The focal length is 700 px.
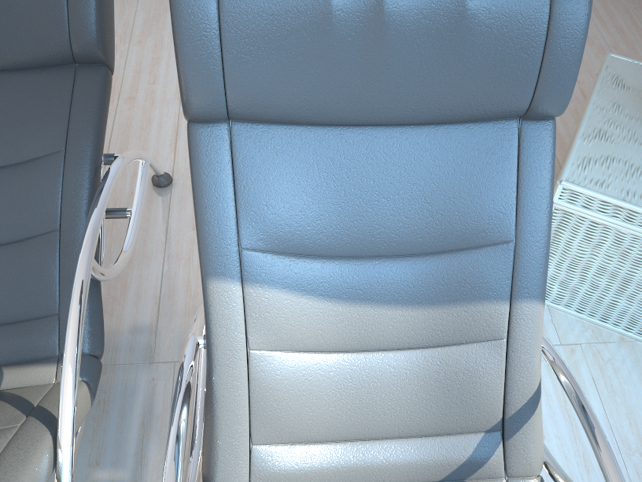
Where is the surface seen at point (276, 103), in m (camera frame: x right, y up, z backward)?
(-0.08, 0.25, -1.26)

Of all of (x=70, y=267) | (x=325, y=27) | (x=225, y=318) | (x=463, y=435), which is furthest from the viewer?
(x=70, y=267)

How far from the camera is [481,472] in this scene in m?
1.45

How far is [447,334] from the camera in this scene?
55.4 inches

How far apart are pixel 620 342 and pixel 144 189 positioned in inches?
61.3

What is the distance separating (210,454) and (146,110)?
5.91ft

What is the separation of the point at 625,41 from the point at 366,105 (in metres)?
2.59

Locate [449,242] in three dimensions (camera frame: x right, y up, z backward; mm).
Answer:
(255, -2, -1373)

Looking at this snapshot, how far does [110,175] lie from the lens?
1713 mm

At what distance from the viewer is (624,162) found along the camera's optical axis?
198 centimetres

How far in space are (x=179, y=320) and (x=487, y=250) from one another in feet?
3.74

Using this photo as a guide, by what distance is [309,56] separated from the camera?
1.21 metres

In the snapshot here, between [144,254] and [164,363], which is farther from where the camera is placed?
[144,254]

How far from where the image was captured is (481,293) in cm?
137

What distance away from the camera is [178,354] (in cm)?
210

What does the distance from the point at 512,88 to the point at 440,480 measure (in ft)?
2.66

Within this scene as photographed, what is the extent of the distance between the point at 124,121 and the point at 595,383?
6.49 feet

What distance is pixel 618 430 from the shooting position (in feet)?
6.50

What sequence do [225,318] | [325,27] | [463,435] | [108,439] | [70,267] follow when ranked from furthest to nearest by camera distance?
[108,439] → [70,267] → [463,435] → [225,318] → [325,27]

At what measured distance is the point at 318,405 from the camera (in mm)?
1415

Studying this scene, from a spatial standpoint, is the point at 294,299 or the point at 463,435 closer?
the point at 294,299

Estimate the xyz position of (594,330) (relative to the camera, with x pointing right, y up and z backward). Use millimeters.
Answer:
(875, -286, -2207)

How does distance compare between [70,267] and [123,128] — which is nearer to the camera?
[70,267]
